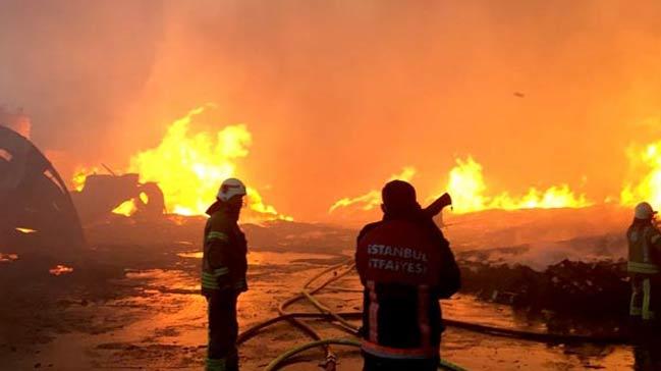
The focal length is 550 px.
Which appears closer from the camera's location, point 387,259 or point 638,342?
point 387,259

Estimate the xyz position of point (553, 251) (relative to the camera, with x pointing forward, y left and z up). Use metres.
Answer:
(15.26, -6.23, -1.83)

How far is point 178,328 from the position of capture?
972 cm

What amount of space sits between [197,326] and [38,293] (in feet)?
20.7

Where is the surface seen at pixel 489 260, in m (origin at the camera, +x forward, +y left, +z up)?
(17.59, -5.12, -2.41)

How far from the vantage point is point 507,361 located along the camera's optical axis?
299 inches

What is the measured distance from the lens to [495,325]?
1010 cm

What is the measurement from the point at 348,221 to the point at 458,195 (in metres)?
13.2

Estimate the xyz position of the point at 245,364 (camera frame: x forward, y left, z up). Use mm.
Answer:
(7328, 1134, -2397)

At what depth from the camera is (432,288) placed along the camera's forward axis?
331 cm

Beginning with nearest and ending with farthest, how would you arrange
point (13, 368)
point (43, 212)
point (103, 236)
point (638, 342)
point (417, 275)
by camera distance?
point (417, 275), point (13, 368), point (638, 342), point (43, 212), point (103, 236)

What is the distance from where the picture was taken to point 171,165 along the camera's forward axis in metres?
57.5

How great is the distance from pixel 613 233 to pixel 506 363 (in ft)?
33.8

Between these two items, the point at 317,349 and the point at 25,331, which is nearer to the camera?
the point at 317,349

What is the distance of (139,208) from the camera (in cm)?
4447

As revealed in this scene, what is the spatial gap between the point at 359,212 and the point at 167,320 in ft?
174

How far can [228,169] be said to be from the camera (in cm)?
5641

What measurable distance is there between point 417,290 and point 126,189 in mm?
40253

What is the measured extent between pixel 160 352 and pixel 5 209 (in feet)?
65.6

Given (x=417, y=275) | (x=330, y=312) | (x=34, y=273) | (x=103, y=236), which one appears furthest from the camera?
(x=103, y=236)

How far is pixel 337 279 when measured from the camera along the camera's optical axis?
16891 mm

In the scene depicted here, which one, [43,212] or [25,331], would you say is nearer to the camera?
[25,331]

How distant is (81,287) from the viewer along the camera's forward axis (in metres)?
14.9
